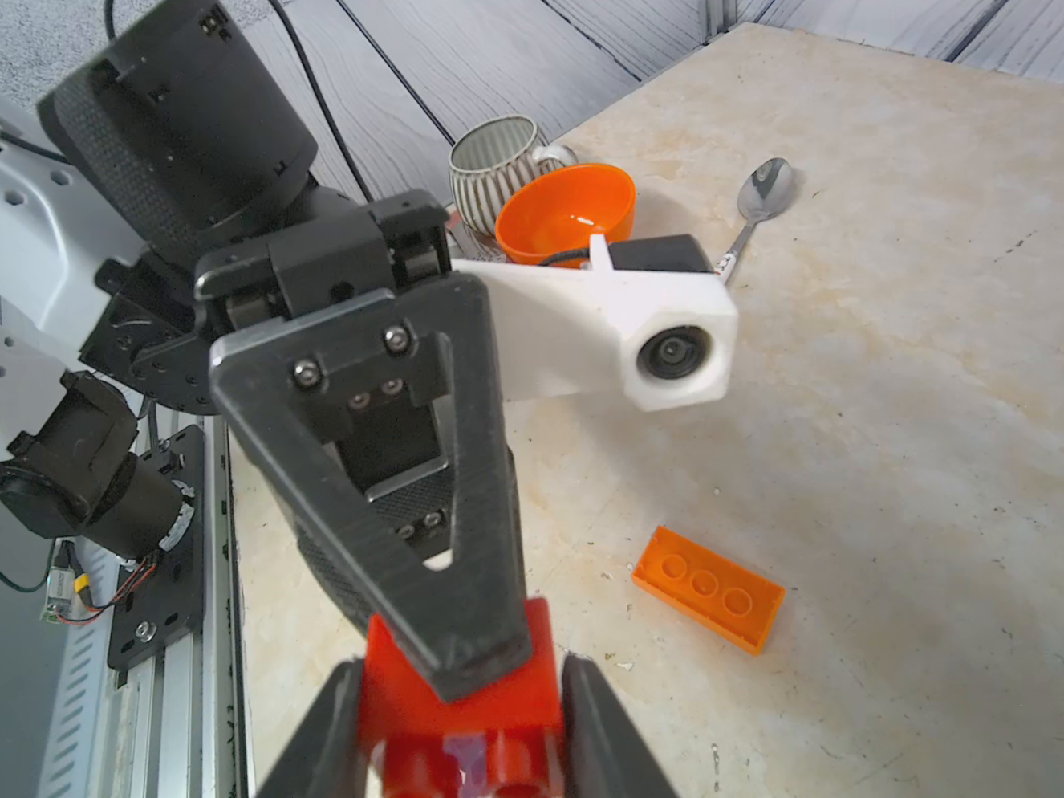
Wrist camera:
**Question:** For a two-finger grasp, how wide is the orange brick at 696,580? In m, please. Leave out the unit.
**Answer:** 0.031

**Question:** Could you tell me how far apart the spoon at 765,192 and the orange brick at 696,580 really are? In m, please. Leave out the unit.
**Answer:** 0.289

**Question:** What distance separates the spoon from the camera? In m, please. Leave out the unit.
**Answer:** 0.412

